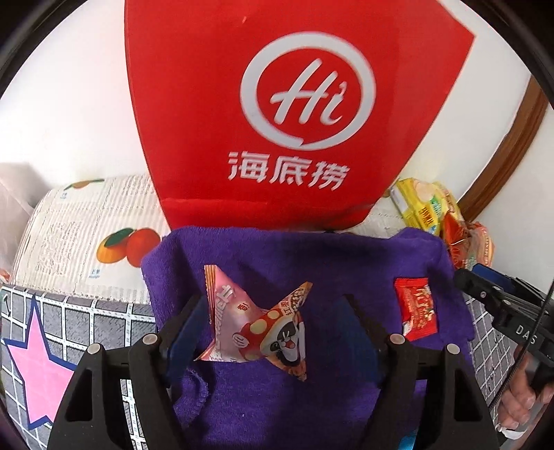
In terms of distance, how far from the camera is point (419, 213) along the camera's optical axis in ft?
0.87

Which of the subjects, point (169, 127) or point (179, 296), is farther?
point (179, 296)

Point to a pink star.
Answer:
(38, 363)

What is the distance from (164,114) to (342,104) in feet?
0.37

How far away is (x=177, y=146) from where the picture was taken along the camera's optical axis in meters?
0.13

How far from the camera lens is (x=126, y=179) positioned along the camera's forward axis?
0.24m

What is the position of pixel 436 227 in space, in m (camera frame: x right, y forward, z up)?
(0.239, 0.243, 0.018)

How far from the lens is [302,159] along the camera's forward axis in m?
0.15

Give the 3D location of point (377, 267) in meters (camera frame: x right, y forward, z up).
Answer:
(0.117, 0.216, -0.030)

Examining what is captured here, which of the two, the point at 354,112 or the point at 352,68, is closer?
the point at 352,68

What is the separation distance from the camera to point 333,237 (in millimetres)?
202

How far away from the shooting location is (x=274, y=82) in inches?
3.80

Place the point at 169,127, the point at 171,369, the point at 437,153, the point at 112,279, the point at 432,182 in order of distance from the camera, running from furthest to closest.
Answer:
1. the point at 432,182
2. the point at 437,153
3. the point at 112,279
4. the point at 169,127
5. the point at 171,369

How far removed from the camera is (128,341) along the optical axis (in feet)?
0.46

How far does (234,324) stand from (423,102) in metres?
0.21

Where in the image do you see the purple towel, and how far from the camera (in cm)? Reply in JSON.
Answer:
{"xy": [312, 263], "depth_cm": 20.3}

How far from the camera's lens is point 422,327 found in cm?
18.2

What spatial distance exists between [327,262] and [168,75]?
20.3cm

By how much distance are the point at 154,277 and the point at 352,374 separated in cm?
19.3
